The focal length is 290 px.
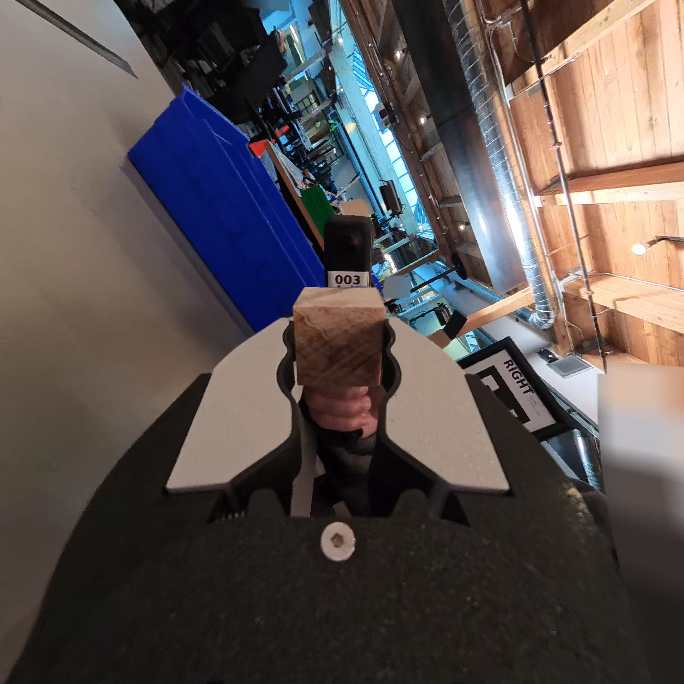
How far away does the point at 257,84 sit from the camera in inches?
71.56

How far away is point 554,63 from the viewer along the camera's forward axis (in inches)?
99.11

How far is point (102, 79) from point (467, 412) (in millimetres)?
555

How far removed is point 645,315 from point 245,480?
13.718 feet

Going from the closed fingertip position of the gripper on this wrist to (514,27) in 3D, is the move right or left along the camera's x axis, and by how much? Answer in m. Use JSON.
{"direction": "right", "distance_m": 1.771}

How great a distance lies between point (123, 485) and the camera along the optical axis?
0.061 meters

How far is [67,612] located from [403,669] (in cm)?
5.1

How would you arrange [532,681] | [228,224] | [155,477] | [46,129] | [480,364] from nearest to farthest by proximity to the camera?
[532,681] < [155,477] < [46,129] < [228,224] < [480,364]

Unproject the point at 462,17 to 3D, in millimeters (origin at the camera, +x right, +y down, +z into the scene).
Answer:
(1147, -3096, 2739)

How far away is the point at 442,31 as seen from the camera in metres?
3.046

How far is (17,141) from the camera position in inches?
8.40

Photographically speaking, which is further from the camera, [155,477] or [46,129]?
[46,129]

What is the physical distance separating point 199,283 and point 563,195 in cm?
411.1

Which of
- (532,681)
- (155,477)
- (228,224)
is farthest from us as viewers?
(228,224)

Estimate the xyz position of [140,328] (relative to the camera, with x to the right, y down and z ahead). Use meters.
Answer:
(-0.165, -0.011, 0.235)

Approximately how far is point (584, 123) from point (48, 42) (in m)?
4.233

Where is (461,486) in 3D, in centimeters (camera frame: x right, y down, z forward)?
(2.6, 3.1, 6.1)

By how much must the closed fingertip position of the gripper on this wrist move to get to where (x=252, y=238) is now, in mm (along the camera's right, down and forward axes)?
(-109, -117, 208)

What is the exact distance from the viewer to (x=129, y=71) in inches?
17.15

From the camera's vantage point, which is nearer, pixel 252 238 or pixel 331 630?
pixel 331 630

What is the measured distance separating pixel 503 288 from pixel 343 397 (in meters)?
4.930

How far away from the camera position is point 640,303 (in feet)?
9.778

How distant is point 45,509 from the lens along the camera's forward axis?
0.137 metres

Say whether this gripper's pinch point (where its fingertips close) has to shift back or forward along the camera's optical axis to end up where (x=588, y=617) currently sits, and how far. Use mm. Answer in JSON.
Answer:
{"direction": "back", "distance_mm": 99}

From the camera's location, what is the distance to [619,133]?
2.653m

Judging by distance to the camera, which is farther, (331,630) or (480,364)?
(480,364)

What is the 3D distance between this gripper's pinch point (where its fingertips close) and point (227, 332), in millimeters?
246
